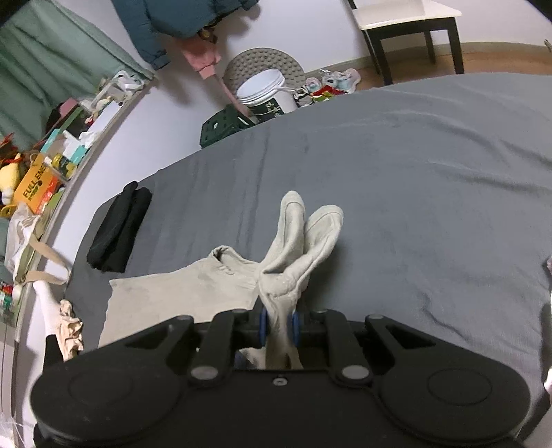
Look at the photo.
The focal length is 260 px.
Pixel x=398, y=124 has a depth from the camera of 27.9 cm.
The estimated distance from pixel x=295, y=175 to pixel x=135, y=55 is 128.1 cm.
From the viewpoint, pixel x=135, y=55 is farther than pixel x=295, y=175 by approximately 56.7 cm.
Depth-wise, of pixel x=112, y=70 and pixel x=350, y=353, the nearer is pixel x=350, y=353.
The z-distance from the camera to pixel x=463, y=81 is 25.2 cm.
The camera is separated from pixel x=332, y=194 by 28.3 cm.
